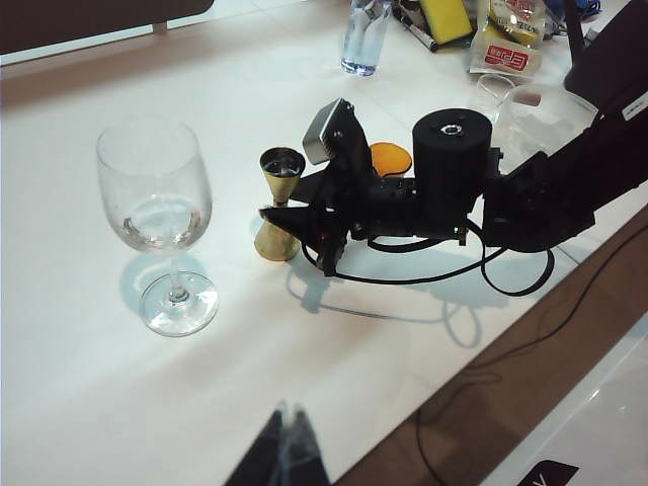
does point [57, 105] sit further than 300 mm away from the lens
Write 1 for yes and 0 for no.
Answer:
1
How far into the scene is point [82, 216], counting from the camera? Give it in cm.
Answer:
51.1
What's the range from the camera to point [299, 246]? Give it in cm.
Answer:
51.9
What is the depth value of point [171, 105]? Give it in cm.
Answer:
65.1
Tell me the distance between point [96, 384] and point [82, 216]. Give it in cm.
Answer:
20.1
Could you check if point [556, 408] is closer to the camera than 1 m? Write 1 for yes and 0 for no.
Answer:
1
